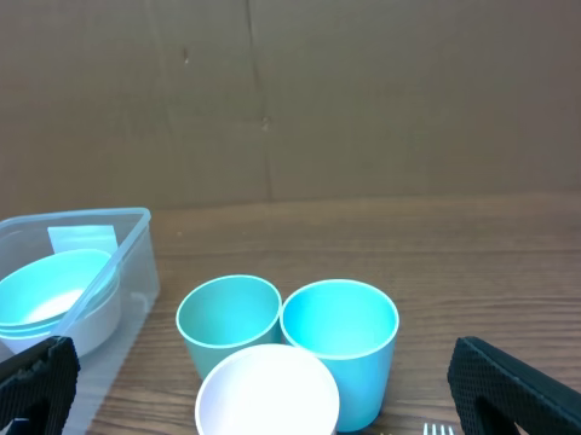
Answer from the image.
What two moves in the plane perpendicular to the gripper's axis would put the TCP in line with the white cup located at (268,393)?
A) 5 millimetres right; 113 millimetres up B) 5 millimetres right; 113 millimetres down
B
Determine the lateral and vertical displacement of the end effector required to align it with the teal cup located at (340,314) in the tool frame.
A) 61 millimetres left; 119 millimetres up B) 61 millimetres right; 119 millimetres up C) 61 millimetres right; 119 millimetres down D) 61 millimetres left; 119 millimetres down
C
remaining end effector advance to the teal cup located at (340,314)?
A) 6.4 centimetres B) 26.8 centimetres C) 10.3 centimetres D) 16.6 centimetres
D
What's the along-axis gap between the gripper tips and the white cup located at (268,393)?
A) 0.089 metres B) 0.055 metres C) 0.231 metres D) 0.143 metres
A
